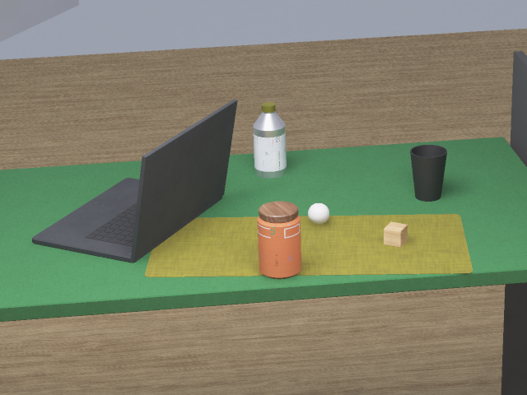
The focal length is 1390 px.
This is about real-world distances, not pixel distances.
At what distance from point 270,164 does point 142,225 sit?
0.474 m

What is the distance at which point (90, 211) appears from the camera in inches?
110.74

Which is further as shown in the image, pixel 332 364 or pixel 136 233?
pixel 332 364

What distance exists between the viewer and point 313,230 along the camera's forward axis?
2.715 metres

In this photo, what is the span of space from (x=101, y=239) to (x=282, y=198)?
0.409 meters

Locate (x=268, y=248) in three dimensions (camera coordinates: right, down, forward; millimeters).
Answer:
(10, 91, 2490)

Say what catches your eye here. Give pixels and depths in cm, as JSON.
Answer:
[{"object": "jar", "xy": [279, 239], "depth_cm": 247.8}, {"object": "bottle", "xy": [269, 143], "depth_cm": 295.0}]

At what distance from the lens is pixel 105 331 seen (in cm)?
428.0

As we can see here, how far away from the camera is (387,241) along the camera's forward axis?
2632mm

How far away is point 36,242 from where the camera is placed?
8.833ft

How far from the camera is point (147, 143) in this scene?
5.842m

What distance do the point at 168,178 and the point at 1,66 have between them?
455.0 centimetres

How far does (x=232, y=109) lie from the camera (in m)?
2.774

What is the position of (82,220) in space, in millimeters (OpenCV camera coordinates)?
(-361, 45, 2771)

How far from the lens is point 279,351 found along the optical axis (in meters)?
4.121

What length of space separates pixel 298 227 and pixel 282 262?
6.9 centimetres

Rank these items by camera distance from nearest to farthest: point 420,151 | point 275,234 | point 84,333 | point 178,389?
1. point 275,234
2. point 420,151
3. point 178,389
4. point 84,333

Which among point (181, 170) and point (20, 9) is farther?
point (20, 9)
